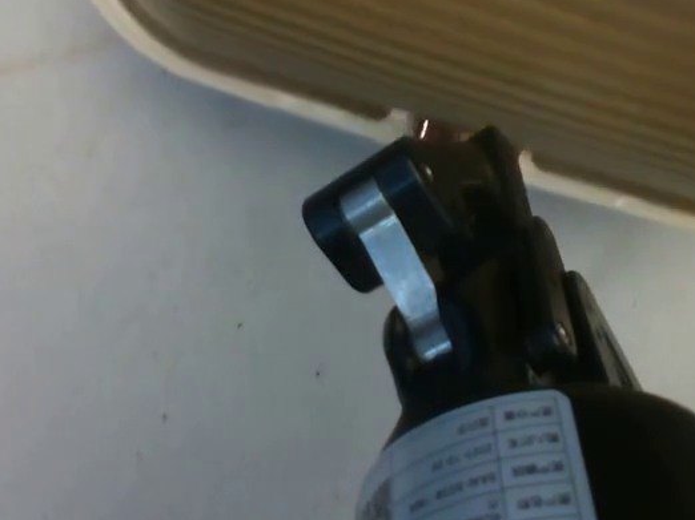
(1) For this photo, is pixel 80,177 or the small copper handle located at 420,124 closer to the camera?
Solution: small copper handle located at 420,124
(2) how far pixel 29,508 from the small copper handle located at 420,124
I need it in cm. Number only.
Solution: 38.4
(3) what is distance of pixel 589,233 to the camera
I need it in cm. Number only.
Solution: 47.8
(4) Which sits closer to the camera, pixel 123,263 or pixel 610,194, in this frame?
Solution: pixel 610,194
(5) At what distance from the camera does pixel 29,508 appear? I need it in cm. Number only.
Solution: 53.3
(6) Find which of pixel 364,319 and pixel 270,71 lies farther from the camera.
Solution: pixel 364,319
